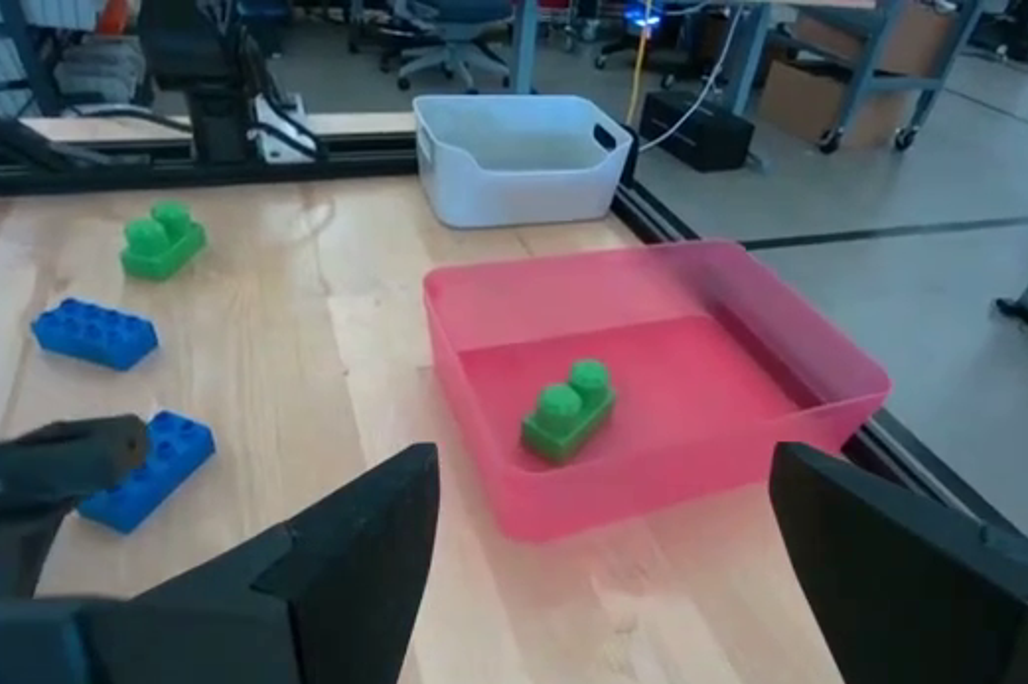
**Question:** Were the wrist camera rolled upside down about its lens axis, would the blue block located at 121,505 show up to the left or right of the green block located at 569,414? Format: JSON
**Answer:** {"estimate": "right"}

**Question:** Would a gripper entering from the right border of the photo reach the pink tray located at 740,375 sooner than one entering from the left border? Format: JSON
**Answer:** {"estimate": "yes"}

**Question:** If the green block located at 569,414 tows the blue block located at 121,505 behind it, which way is the pair heading in the image, right or left? Format: JSON
**Answer:** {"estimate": "right"}

